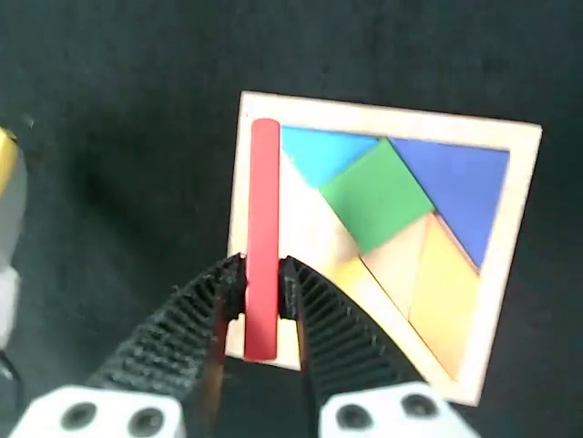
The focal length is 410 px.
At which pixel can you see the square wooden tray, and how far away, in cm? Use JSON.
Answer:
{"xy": [392, 118], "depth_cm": 17.6}

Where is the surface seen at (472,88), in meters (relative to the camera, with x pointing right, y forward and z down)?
(0.077, 0.173, -0.051)

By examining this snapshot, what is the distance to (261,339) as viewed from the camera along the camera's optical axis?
12.3 cm

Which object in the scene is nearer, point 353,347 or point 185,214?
point 353,347

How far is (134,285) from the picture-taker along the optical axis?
219 mm

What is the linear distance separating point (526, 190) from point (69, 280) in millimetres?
229

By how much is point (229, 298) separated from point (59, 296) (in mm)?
159

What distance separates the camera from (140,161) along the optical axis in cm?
20.6

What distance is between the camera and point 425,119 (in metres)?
0.173

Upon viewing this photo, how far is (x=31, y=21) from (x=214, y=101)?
105 millimetres

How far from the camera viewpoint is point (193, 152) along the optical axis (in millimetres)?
200

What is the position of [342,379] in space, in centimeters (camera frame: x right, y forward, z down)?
(1.1, 8.5, 3.4)

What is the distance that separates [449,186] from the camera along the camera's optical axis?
0.179m

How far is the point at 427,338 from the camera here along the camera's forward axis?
0.191 m

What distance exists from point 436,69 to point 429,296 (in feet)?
0.324

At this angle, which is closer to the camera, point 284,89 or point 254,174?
point 254,174

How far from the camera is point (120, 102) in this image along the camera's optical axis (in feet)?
0.669

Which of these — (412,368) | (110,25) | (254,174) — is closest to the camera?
(412,368)
